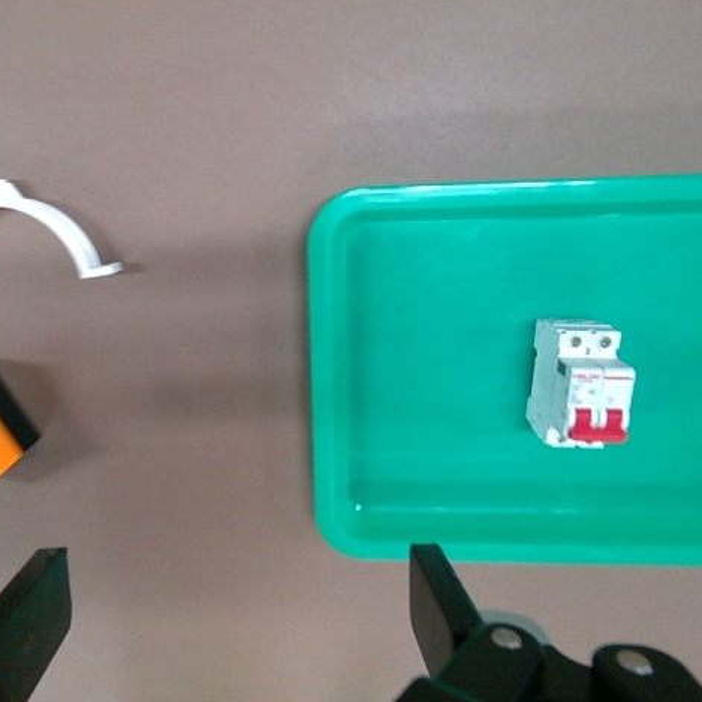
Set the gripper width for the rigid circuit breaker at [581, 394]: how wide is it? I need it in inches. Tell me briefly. The width across the rigid circuit breaker at [581, 394] works out to 2.4 inches.
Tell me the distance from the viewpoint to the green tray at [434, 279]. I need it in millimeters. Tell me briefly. From the lens, the green tray at [434, 279] is about 389 millimeters away.
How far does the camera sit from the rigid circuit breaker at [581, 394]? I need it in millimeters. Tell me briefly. From the viewpoint of this photo, the rigid circuit breaker at [581, 394] is 335 millimeters away.
